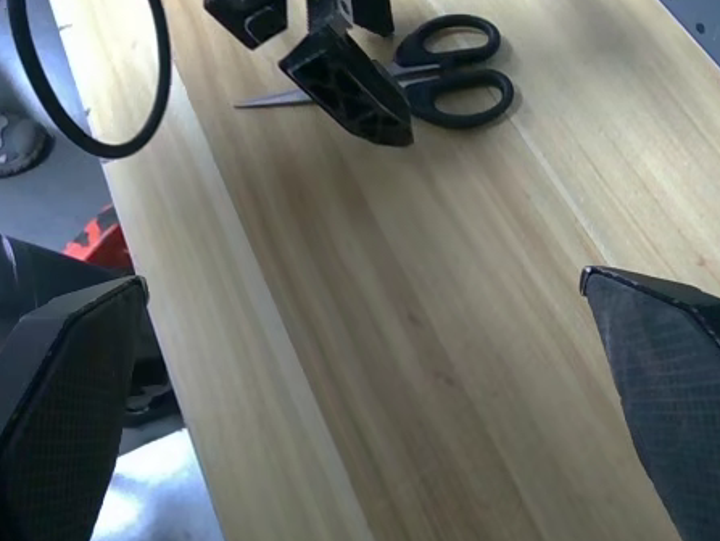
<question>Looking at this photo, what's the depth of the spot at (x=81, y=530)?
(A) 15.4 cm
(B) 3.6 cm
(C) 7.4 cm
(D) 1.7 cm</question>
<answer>C</answer>
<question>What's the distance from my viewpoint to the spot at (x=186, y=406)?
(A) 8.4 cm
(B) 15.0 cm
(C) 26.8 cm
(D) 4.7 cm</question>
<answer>C</answer>
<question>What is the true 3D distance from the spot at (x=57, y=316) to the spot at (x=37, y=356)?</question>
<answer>0.9 cm</answer>
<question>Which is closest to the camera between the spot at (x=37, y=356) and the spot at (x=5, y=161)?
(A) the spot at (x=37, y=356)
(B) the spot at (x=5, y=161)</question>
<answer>A</answer>
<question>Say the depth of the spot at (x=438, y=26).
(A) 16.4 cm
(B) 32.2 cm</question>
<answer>B</answer>
